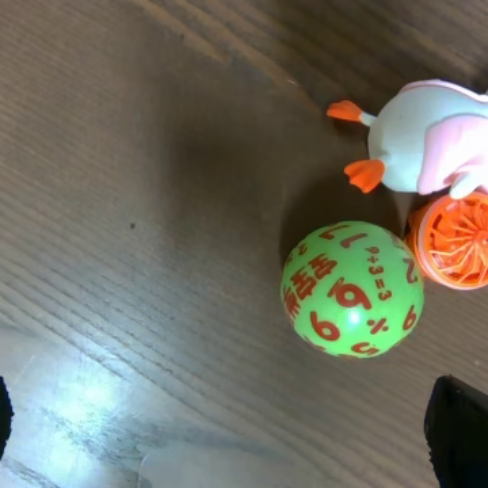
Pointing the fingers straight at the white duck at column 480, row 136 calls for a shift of 125 mm to the right and 28 mm up.
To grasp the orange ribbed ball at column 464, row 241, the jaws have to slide right.
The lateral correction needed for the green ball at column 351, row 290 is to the right.
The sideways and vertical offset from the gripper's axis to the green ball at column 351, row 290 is 61 mm to the right and 27 mm down.
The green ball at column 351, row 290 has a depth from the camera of 186 mm.
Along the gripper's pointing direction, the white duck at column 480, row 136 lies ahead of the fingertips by 132 mm.
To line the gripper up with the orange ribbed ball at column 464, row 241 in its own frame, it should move 132 mm to the right and 26 mm down.
